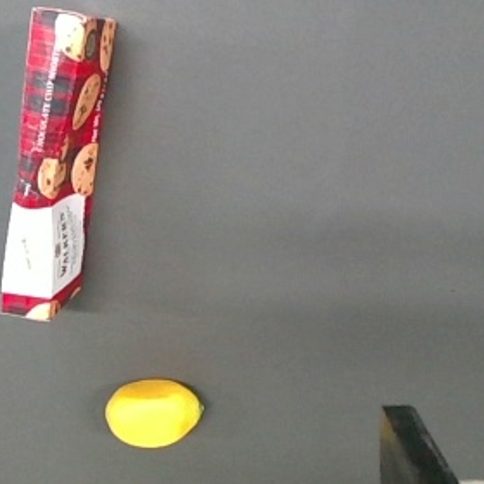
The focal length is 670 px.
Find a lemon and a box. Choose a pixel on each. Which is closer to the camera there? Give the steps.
Lemon: at (149, 412), depth ≈ 56.3 cm
Box: at (70, 52), depth ≈ 46.1 cm
Depths: 46.1 < 56.3
Closer: box
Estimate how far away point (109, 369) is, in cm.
59.9
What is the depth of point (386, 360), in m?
0.603
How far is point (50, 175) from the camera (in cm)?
48.4
